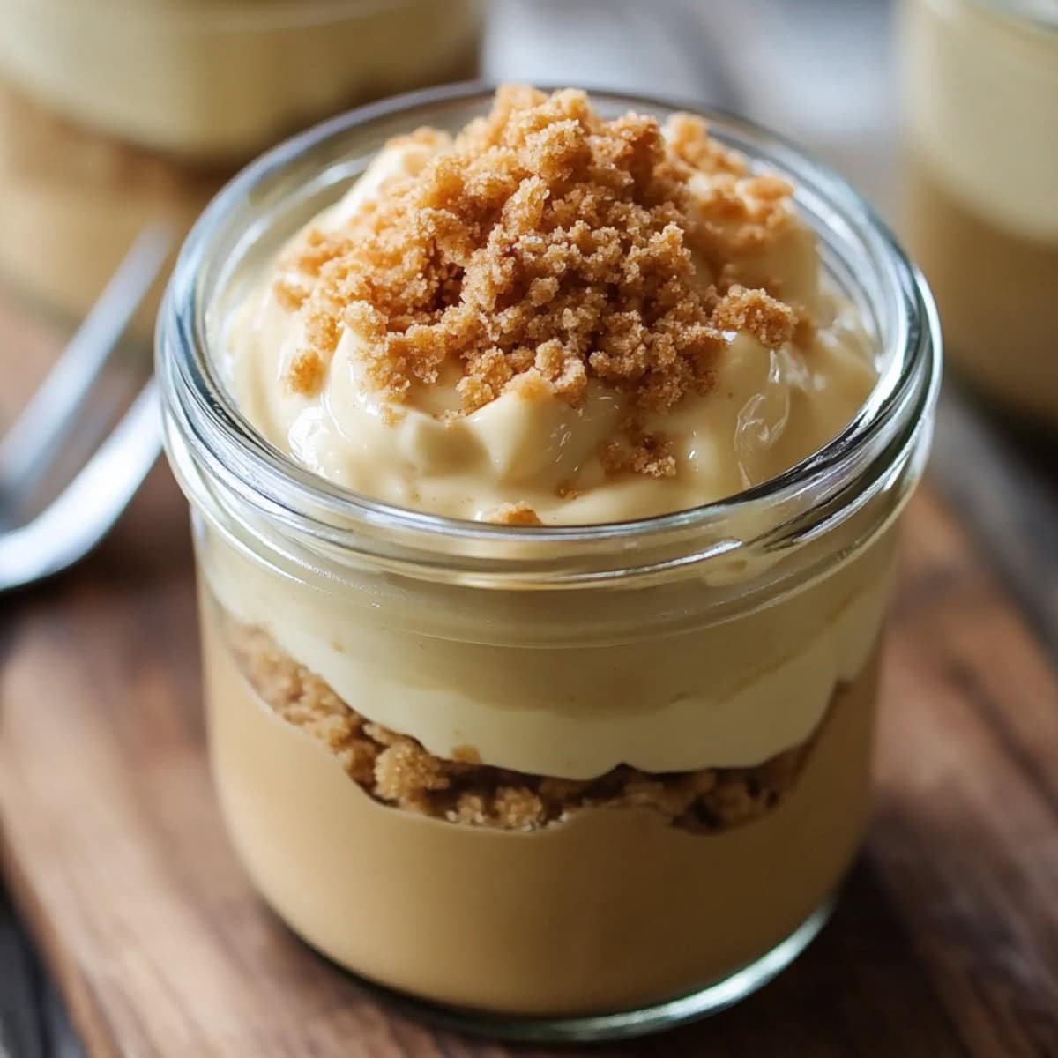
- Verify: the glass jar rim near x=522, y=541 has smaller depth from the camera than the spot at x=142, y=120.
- Yes.
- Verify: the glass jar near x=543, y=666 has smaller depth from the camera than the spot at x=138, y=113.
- Yes.
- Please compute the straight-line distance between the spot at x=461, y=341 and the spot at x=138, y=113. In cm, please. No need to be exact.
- 13 centimeters.
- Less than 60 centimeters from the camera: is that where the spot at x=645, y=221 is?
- Yes.
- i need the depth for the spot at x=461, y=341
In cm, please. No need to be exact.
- 25 centimeters.
